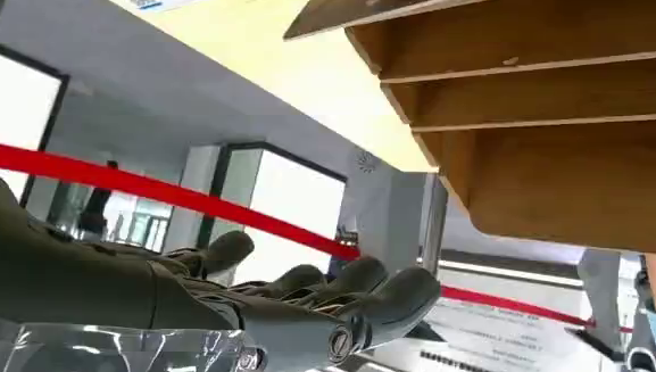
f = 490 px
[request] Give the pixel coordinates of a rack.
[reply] <611, 94>
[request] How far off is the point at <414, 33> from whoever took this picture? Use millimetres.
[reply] 181
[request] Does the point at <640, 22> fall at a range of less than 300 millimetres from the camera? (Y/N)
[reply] Y.
